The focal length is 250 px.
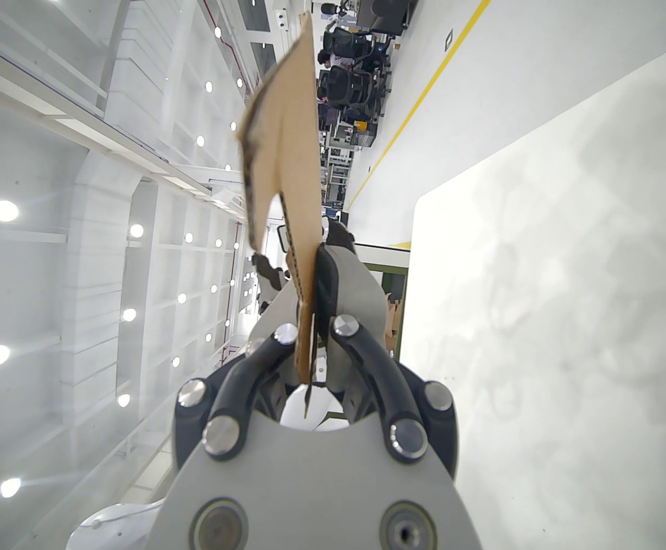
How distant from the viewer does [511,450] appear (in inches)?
10.01

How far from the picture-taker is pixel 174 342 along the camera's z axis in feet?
17.048

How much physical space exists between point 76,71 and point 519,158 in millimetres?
5311

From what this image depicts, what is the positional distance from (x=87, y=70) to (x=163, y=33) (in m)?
1.752

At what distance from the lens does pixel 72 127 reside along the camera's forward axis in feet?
10.076

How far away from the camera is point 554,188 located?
9.64 inches

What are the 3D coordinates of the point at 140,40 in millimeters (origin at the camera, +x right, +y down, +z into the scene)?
(-3130, -3703, 3794)

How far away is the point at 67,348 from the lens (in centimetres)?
340.0

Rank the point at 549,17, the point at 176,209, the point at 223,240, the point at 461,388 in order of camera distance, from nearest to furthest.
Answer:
the point at 461,388
the point at 549,17
the point at 176,209
the point at 223,240

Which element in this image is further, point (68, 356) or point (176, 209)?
point (176, 209)

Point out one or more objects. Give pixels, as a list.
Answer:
- cardboard (292, 130)

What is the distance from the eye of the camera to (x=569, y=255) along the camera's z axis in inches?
8.76

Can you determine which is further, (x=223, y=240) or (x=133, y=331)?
(x=223, y=240)

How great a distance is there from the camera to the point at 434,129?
1834mm

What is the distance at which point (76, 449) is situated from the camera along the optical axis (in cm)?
331.8

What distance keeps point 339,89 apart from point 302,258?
3792 mm

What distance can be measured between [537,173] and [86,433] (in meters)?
6.004

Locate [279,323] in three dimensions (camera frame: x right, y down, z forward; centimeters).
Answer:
(-1.8, 2.4, 9.2)
